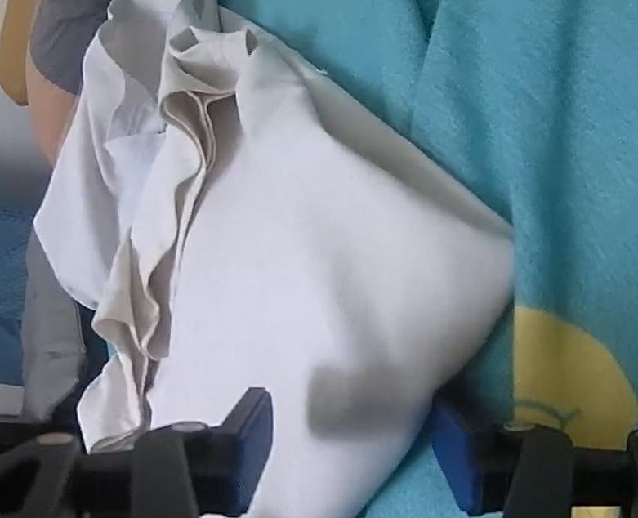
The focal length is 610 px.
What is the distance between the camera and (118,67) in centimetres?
33.1

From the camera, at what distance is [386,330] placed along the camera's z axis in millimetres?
155

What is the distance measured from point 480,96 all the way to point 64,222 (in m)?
0.309

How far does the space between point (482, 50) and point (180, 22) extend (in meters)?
0.196

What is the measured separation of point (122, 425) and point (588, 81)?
290 millimetres

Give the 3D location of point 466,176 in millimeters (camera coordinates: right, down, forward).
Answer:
(40, -22, 159)

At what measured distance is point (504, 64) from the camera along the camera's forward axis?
0.156 meters

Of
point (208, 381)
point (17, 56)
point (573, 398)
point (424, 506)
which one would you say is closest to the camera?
point (573, 398)

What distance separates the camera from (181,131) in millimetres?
246

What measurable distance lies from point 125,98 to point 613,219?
0.292 meters

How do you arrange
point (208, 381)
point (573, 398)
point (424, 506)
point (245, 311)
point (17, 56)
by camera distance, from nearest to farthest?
point (573, 398) → point (424, 506) → point (245, 311) → point (208, 381) → point (17, 56)

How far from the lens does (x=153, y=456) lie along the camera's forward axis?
87 millimetres

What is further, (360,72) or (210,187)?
(210,187)

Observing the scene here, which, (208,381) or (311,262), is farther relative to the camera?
(208,381)

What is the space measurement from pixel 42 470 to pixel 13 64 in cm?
107.4

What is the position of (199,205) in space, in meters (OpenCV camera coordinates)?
(-0.052, -0.023, 0.262)

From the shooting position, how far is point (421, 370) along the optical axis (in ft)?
0.494

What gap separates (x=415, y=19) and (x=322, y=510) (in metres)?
0.159

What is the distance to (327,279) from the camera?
17.0 centimetres

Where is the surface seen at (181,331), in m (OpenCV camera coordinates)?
(-0.061, 0.032, 0.263)

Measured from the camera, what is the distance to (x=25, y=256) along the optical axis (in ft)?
3.711

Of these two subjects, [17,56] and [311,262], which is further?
[17,56]

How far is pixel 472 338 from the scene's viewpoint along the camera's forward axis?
0.478 ft
